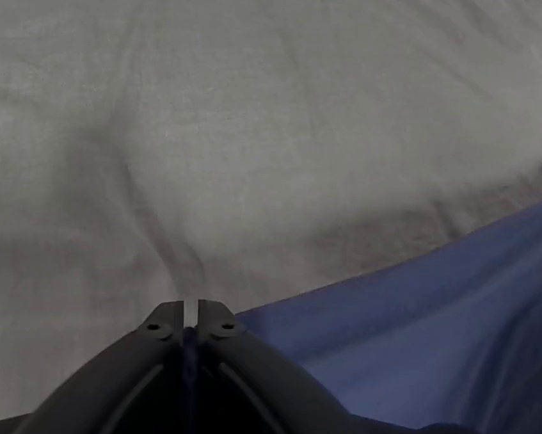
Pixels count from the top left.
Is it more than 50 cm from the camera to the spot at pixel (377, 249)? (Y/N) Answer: N
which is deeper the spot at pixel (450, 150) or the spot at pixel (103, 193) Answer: spot at pixel (450, 150)
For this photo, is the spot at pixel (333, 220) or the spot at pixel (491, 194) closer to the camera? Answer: spot at pixel (333, 220)
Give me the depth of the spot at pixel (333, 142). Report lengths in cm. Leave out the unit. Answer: 26.8
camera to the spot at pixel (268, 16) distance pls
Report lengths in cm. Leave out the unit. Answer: 31.5
